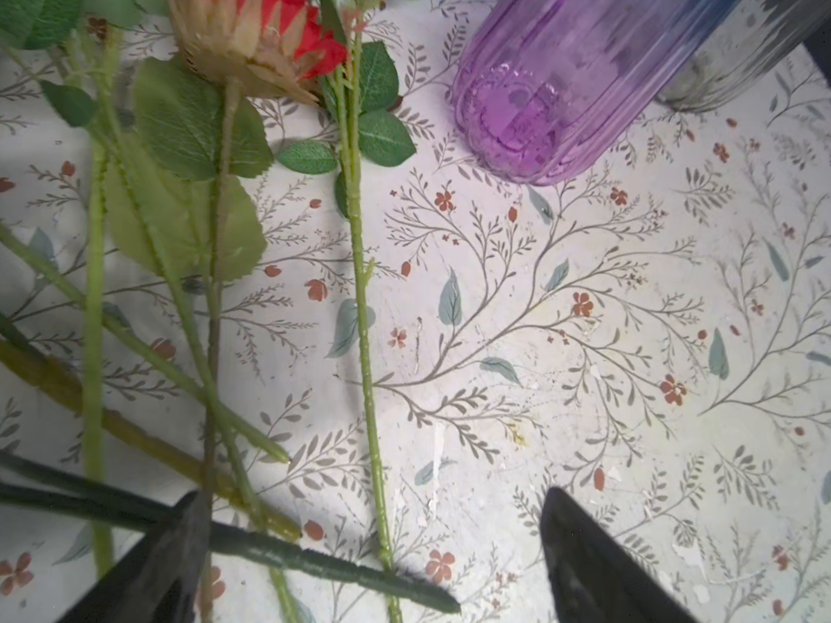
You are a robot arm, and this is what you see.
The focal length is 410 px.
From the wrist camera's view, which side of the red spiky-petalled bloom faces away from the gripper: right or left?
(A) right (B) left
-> B
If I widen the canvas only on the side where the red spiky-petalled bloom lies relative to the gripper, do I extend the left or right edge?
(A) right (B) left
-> B
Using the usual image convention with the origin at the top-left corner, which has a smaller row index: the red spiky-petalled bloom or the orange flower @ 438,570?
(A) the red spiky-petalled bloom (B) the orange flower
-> A
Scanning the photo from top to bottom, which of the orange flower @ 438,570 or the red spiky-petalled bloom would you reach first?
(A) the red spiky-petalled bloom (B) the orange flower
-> A
